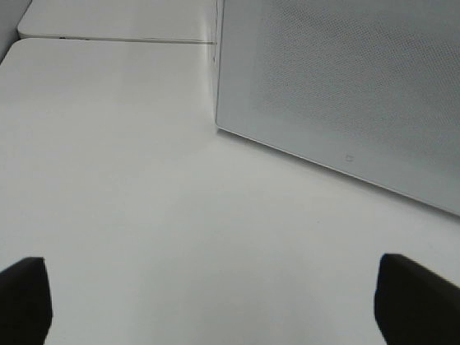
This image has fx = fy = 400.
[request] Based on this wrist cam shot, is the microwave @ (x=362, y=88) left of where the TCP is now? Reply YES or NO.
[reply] NO.
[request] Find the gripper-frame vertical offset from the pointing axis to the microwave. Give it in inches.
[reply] Up: 0.7 inches.
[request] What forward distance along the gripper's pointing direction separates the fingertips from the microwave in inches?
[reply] 10.8 inches.
